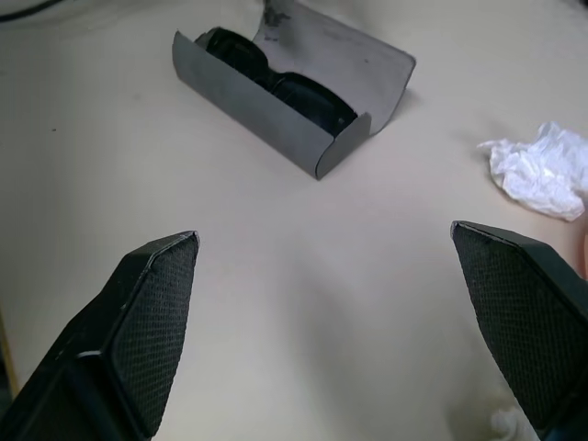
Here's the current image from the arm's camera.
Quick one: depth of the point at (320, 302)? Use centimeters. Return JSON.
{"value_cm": 19.4}
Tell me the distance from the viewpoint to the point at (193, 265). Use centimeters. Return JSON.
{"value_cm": 9.7}
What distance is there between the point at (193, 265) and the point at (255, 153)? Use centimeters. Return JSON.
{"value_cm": 16.3}
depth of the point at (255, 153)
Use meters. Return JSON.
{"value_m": 0.250}
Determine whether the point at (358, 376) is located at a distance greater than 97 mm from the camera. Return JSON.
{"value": true}
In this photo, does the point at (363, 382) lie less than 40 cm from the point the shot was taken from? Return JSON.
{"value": true}
